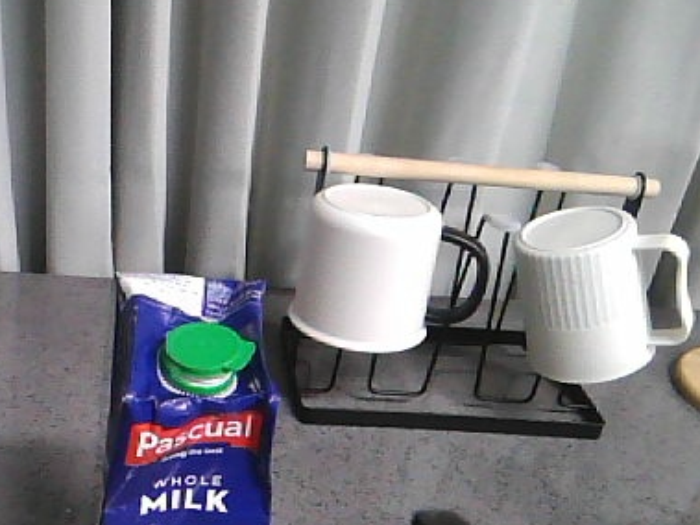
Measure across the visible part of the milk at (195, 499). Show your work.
Physical size ≈ 6.8 cm
Opposite edges: (105, 491), (270, 506)
Size in the image = sqrt((270 - 105)^2 + (506 - 491)^2) = 166 px
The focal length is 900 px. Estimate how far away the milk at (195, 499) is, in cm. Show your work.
Depth = focal length * physical size / size in the image = 900 * 6.8 / 166 = 36.9 cm
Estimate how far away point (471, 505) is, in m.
0.590
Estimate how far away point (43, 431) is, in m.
0.603
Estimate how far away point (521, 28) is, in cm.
71.0
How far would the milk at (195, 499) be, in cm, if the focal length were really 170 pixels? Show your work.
Depth = focal length * physical size / size in the image = 170 * 6.8 / 166 = 7.0 cm
